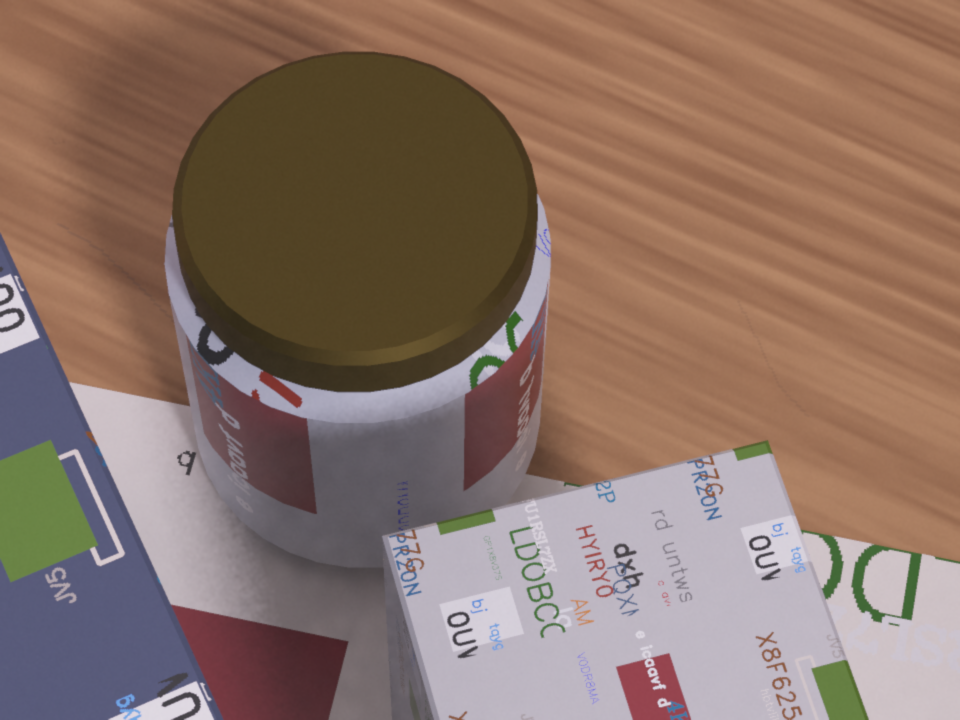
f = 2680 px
[request] Width across the jar, please. Report lengths in cm.
[reply] 7.3 centimeters
[request] What's the distance from my viewpoint to the jar, in cm?
[reply] 50.2 centimeters
